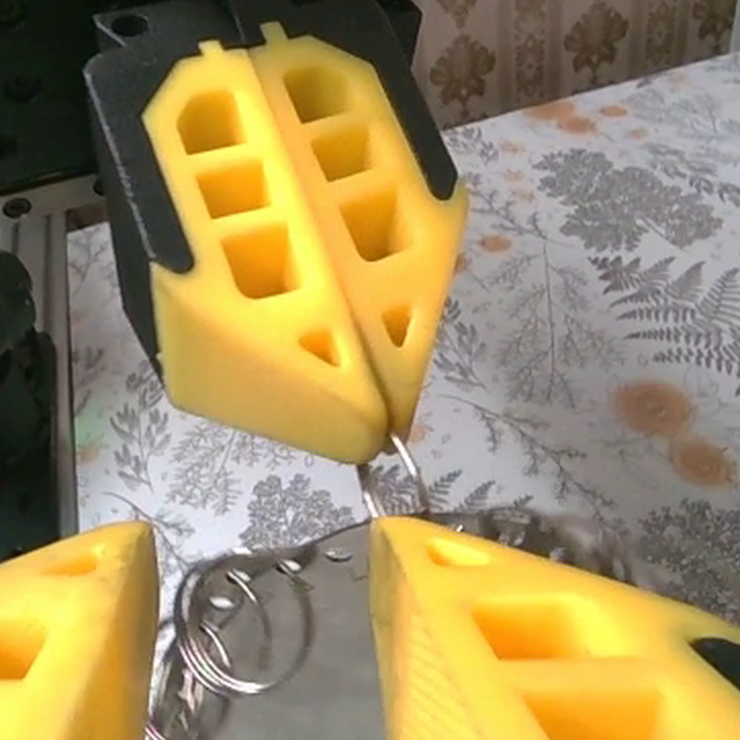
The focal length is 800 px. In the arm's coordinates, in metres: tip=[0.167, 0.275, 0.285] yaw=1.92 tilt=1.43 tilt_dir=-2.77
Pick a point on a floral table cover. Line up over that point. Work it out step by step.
Floral table cover: pixel (667, 356)
Going straight down, the gripper lands: below the image
Error right in the image ≈ 0.202 m
Error up in the image ≈ 0.292 m
Image right, in the arm's axes = (cos(yaw), sin(yaw)) = (cos(1.92), sin(1.92)) = (-0.342, 0.940)
Image up, in the arm's axes = (-sin(yaw), cos(yaw)) = (-0.940, -0.342)
Move = error right · image right + error up · image up = 0.202 · (-0.342, 0.940) + 0.292 · (-0.940, -0.342) = (-0.344, 0.090) m
Goal = tip + move = (0.167, 0.275) + (-0.344, 0.090) = (-0.177, 0.365) m
Distance to move = √((-0.344)² + 0.090²) = 0.356 m
Lined up before moving (within 0.02 m)? 0.356 ≥ 0.02, so no
